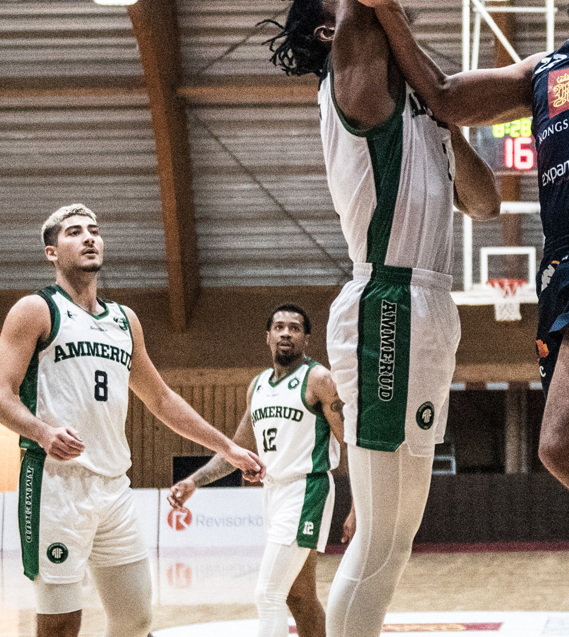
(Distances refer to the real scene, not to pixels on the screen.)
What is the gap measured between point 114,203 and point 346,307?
69.2 feet

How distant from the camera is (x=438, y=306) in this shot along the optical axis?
4.44 meters

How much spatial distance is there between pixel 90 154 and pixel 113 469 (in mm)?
18909

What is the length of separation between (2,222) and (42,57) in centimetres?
327

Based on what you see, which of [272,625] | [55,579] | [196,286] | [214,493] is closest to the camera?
[55,579]

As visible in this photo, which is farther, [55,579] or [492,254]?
[492,254]

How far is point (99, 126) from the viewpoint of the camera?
24.3 meters

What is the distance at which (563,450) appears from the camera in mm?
4024

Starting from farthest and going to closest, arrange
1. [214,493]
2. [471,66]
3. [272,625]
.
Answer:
1. [214,493]
2. [471,66]
3. [272,625]

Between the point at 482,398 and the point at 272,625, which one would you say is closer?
the point at 272,625

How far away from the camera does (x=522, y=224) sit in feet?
79.7

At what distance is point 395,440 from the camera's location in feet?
14.1

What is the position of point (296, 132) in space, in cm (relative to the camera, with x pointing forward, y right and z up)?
(2423, 19, 293)

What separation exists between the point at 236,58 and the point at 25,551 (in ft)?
60.2

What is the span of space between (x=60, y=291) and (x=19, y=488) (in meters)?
0.81

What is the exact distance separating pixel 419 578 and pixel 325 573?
40.4 inches

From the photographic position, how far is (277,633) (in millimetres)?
7668

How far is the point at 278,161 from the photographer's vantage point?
2452 centimetres

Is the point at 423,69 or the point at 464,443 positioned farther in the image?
the point at 464,443

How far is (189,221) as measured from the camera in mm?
25091

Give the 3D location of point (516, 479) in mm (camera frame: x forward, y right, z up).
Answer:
(22345, 3337, -2314)

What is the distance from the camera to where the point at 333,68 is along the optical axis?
4.45 meters

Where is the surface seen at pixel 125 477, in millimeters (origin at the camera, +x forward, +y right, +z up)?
(6073, -614, -612)
